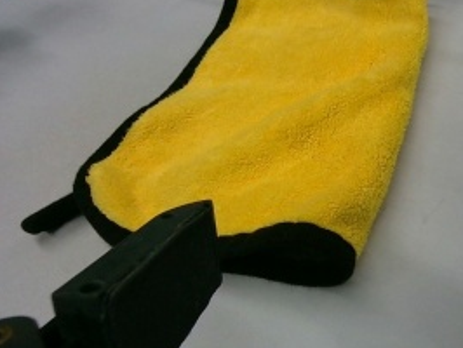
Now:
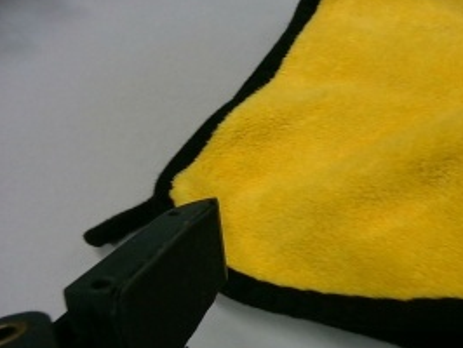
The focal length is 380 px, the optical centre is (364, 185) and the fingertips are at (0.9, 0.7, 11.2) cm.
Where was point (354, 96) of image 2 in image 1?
[248, 89]
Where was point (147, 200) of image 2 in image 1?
[73, 189]
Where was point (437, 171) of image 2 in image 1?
[302, 137]
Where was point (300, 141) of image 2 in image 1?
[200, 130]
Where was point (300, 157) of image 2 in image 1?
[199, 142]
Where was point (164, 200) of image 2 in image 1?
[82, 186]
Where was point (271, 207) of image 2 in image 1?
[167, 181]
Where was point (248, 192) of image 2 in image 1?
[154, 173]
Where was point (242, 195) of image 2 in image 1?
[149, 176]
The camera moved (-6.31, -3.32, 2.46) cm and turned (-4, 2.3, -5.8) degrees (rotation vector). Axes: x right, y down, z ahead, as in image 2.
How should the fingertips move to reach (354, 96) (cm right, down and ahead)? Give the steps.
In image 1: (248, 89)
Lens distortion: small
With the camera's turn undone = (248, 89) rotated by (4, -2.3, 5.8) degrees = (240, 46)
Shift in x = 240 - 354 = -114 px
Pixels from centre = 240 - 364 = -124 px
Depth = (focal length * move right - pixels from centre * move ahead) / shift = (380 * (-6.31) - (-124) * 2.46) / (-114) = (-2397.8 - (-305.04)) / (-114) = -2092.76 / (-114) = 18.4 cm
Right of the camera = (x - centre x) * depth / focal length = (354 - 364) * 18.4 / 380 = -0.5 cm
Down from the camera = (y - centre y) * depth / focal length = (96 - 185) * 18.4 / 380 = -4.3 cm
From the fingertips = (right, down, depth) - fingertips = (-0.5, -4.3, 18.4) - (0.9, 0.7, 11.2) = (-1.4, -5.0, 7.2) cm
Between the fingers? no
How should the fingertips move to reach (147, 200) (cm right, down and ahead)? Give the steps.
In image 1: (73, 189)
Lens distortion: small
With the camera's turn undone = (73, 189) rotated by (4, -2.3, 5.8) degrees = (49, 131)
Shift in x = 49 - 147 = -98 px
Pixels from centre = 49 - 364 = -315 px
Depth = (focal length * move right - pixels from centre * move ahead) / shift = (380 * (-6.31) - (-315) * 2.46) / (-98) = (-2397.8 - (-774.9)) / (-98) = -1622.9 / (-98) = 16.6 cm
Right of the camera = (x - centre x) * depth / focal length = (147 - 364) * 16.6 / 380 = -9.5 cm
Down from the camera = (y - centre y) * depth / focal length = (200 - 185) * 16.6 / 380 = 0.7 cm
From the fingertips = (right, down, depth) - fingertips = (-9.5, 0.7, 16.6) - (0.9, 0.7, 11.2) = (-10.4, 0.0, 5.4) cm
Between the fingers? no
